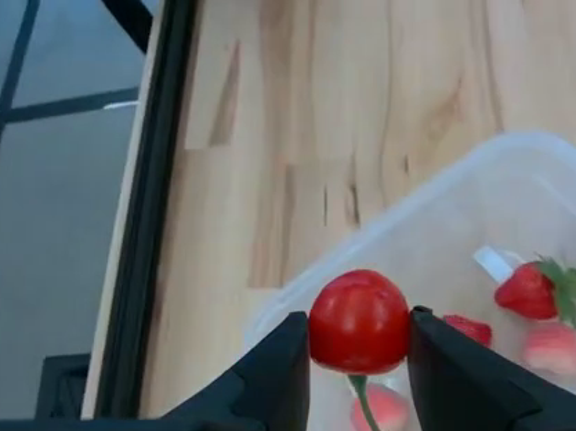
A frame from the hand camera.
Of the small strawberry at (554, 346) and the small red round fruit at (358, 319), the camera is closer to the small red round fruit.
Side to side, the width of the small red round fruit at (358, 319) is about 0.9 inches.
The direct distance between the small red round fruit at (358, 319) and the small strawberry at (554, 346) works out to 6.5 inches.
